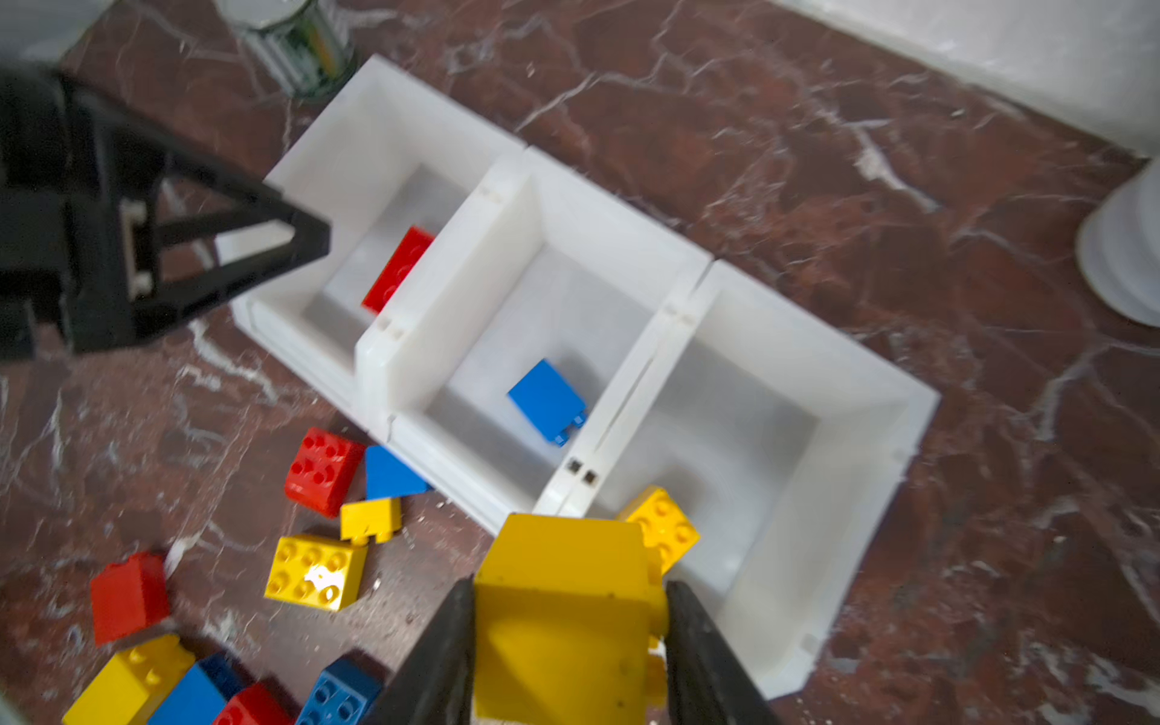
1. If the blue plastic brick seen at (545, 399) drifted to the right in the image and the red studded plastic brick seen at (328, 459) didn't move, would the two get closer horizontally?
no
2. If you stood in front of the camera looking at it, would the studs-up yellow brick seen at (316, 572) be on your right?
yes
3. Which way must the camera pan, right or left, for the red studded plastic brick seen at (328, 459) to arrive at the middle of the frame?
left
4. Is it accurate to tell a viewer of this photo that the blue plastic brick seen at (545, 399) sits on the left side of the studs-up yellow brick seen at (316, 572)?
no
